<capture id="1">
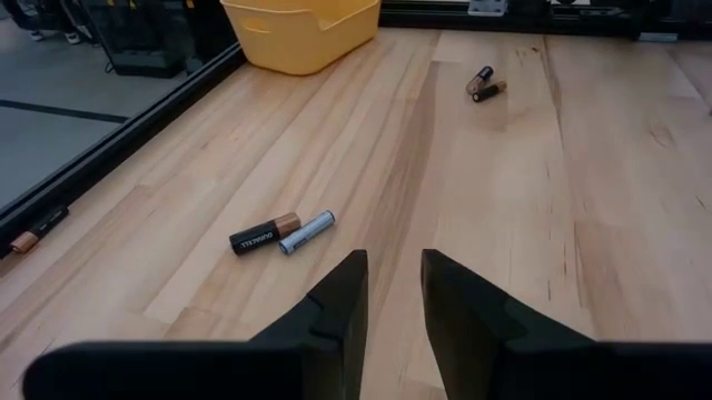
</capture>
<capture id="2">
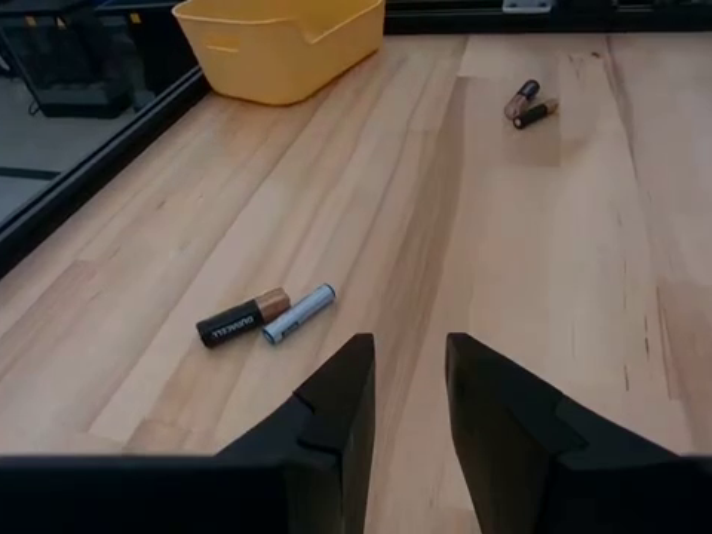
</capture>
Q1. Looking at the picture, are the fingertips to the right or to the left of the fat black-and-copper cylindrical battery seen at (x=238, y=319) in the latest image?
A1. right

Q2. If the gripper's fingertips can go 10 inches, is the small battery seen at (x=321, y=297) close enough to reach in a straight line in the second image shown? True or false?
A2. true

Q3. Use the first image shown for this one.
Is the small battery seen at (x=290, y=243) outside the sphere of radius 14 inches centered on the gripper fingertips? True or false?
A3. false

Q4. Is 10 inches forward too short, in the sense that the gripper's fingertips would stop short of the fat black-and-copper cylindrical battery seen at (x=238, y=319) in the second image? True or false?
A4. false

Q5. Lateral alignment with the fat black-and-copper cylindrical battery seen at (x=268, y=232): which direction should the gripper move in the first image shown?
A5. left

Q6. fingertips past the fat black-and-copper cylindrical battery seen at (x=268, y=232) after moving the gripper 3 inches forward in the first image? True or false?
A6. false

